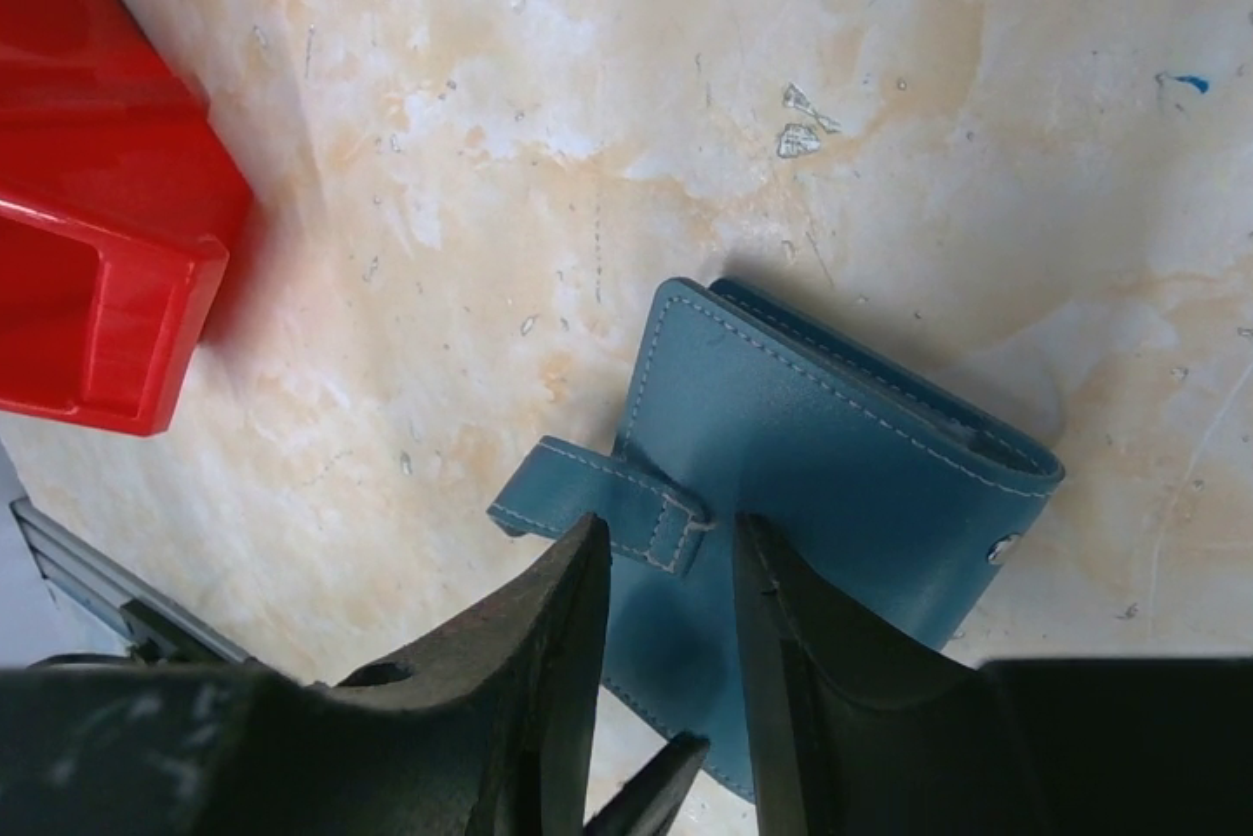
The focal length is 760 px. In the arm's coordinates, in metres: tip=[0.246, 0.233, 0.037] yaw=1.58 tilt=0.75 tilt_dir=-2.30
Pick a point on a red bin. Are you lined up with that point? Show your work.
Red bin: at (101, 190)
Going straight down, the gripper lands at: (686, 518)
Error right in the image ≈ -0.177 m
Error up in the image ≈ 0.056 m
Image right, in the arm's axes = (cos(yaw), sin(yaw)) = (cos(1.58), sin(1.58)) = (-0.009, 1.000)
Image up, in the arm's axes = (-sin(yaw), cos(yaw)) = (-1.000, -0.009)
Move = error right · image right + error up · image up = -0.177 · (-0.009, 1.000) + 0.056 · (-1.000, -0.009) = (-0.054, -0.178) m
Goal = tip + move = (0.246, 0.233) + (-0.054, -0.178) = (0.192, 0.055) m
Length of the move = √((-0.054)² + (-0.178)²) = 0.186 m
Lined up (within 0.02 m)? 0.186 ≥ 0.02, so no
